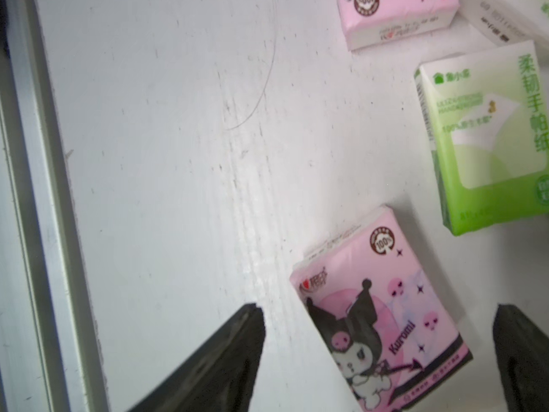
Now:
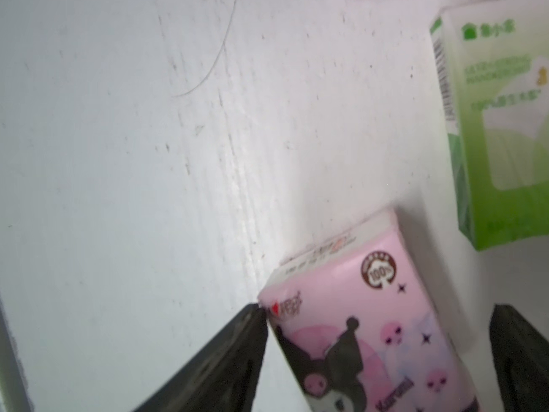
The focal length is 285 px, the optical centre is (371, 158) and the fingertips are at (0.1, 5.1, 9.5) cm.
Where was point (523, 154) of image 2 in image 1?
[482, 162]
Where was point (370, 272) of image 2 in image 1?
[376, 243]
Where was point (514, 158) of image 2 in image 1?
[476, 165]
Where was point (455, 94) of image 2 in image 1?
[431, 121]
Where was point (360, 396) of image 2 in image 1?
[376, 343]
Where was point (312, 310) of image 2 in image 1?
[335, 279]
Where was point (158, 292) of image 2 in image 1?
[208, 282]
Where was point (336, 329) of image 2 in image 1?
[355, 290]
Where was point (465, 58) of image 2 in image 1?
[436, 96]
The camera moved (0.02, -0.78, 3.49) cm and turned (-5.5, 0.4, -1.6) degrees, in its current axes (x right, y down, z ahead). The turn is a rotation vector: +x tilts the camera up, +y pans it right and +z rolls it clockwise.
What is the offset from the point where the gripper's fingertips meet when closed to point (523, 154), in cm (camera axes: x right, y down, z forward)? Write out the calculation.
Same point in image 1: (482, 162)
Lens distortion: small
With the camera's turn undone = (482, 162) rotated by (5.5, -0.4, 1.6) degrees = (480, 138)
Parallax in x = 480 − 523 = -43 px
Pixels from centre = 480 − 371 = 109 px
Depth = (focal length × move right − pixels from centre × move ahead) / parallax = (285 × 0.02 − 109 × 3.49) / (-43) = (5.7 − 380.41) / (-43) = -374.71 / (-43) = 8.7 cm
Right of the camera = (x − centre x) × depth / focal length = (523 − 371) × 8.7 / 285 = 4.6 cm
Down from the camera = (y − centre y) × depth / focal length = (154 − 158) × 8.7 / 285 = -0.1 cm
Offset = (right, down, depth) − fingertips = (4.6, -0.1, 8.7) − (0.1, 5.1, 9.5) = (4.5, -5.2, -0.8) cm
Between the fingers? no
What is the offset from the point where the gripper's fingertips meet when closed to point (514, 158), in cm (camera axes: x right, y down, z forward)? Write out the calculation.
Same point in image 1: (476, 165)
Lens distortion: small
With the camera's turn undone = (476, 165) rotated by (5.5, -0.4, 1.6) degrees = (474, 141)
Parallax in x = 474 − 514 = -40 px
Pixels from centre = 474 − 371 = 103 px
Depth = (focal length × move right − pixels from centre × move ahead) / parallax = (285 × 0.02 − 103 × 3.49) / (-40) = (5.7 − 359.47) / (-40) = -353.77 / (-40) = 8.8 cm
Right of the camera = (x − centre x) × depth / focal length = (514 − 371) × 8.8 / 285 = 4.4 cm
Down from the camera = (y − centre y) × depth / focal length = (158 − 158) × 8.8 / 285 = 0.0 cm
Offset = (right, down, depth) − fingertips = (4.4, 0.0, 8.8) − (0.1, 5.1, 9.5) = (4.3, -5.1, -0.7) cm
Between the fingers? no
